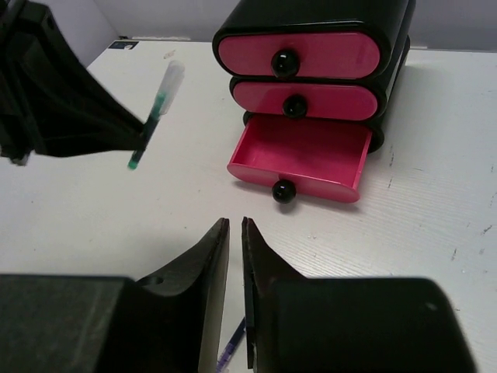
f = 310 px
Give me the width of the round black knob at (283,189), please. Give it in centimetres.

I'd put it at 2.9 centimetres.

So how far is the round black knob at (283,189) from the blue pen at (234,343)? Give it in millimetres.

I get 181 millimetres.

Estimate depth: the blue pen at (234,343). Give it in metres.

0.320 metres from the camera.

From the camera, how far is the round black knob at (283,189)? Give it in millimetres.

374 millimetres from the camera.

